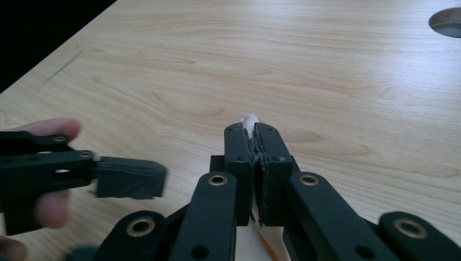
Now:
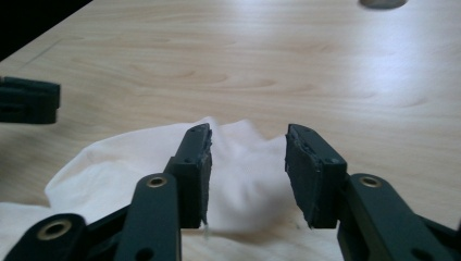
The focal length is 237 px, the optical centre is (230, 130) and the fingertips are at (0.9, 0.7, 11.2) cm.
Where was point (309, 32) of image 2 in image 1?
[362, 64]
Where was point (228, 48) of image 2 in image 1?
[264, 80]
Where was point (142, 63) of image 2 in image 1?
[165, 92]
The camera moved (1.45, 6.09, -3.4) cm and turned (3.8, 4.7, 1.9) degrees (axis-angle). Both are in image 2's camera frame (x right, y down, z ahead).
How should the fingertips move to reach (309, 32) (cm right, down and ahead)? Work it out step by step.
In image 1: (362, 64)
Lens distortion: small
With the camera's turn undone = (362, 64) rotated by (-3.8, -4.7, -1.9) degrees = (334, 79)
Parallax in y = 79 - 32 = 47 px
Pixels from centre = 79 - 130 = -51 px
Depth = (focal length * move down - pixels from centre * move ahead) / parallax = (237 * 6.09 - (-51) * (-3.4)) / 47 = (1443.33 - 173.4) / 47 = 1269.93 / 47 = 27.0 cm
Right of the camera: about 9.1 cm
Down from the camera: about -11.3 cm
From the fingertips = (right, down, depth) - fingertips = (9.1, -11.3, 27.0) - (0.9, 0.7, 11.2) = (8.2, -12.0, 15.8) cm
Between the fingers? no
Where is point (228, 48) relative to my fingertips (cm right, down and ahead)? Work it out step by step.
In image 1: (264, 80)
Lens distortion: small
With the camera's turn undone = (264, 80) rotated by (-3.8, -4.7, -1.9) degrees = (243, 96)
Parallax in y = 96 - 48 = 48 px
Pixels from centre = 96 - 130 = -34 px
Depth = (focal length * move down - pixels from centre * move ahead) / parallax = (237 * 6.09 - (-34) * (-3.4)) / 48 = (1443.33 - 115.6) / 48 = 1327.73 / 48 = 27.7 cm
Right of the camera = (x - centre x) * depth / focal length = (228 - 230) * 27.7 / 237 = -0.2 cm
Down from the camera = (y - centre y) * depth / focal length = (48 - 130) * 27.7 / 237 = -9.6 cm
From the fingertips = (right, down, depth) - fingertips = (-0.2, -9.6, 27.7) - (0.9, 0.7, 11.2) = (-1.1, -10.3, 16.5) cm
Between the fingers? no
